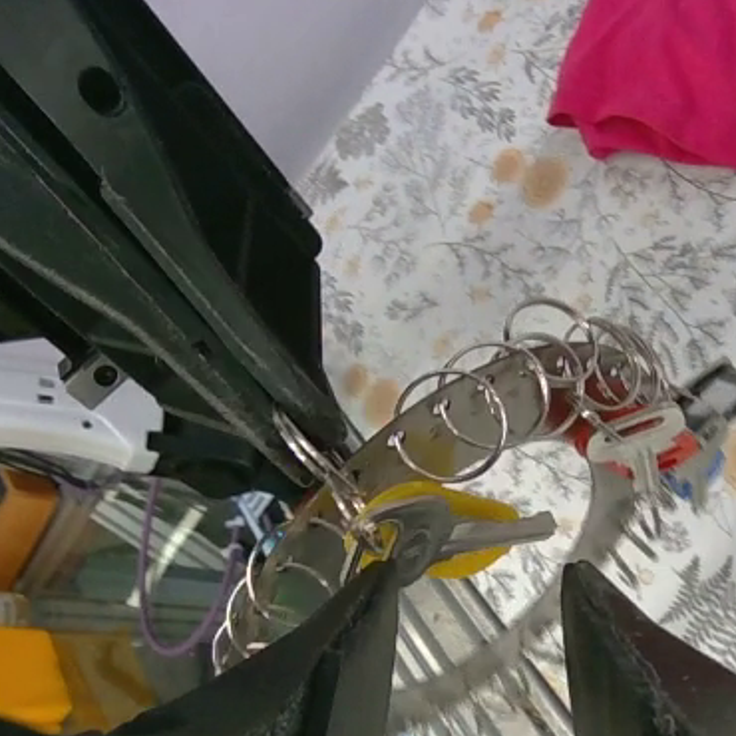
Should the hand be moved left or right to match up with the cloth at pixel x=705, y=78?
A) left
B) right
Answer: B
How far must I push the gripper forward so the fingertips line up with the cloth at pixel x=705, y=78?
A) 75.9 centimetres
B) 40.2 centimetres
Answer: B
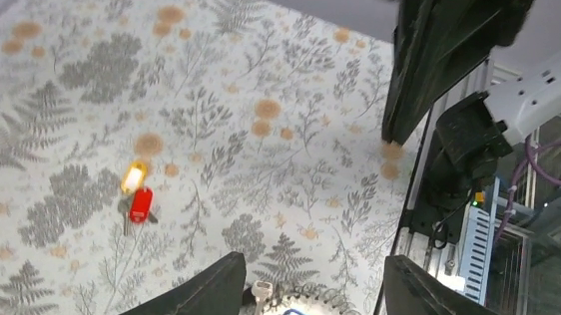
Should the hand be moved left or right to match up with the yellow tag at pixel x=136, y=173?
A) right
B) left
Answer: B
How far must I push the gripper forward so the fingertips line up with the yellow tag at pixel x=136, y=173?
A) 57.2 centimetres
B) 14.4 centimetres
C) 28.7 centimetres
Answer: C
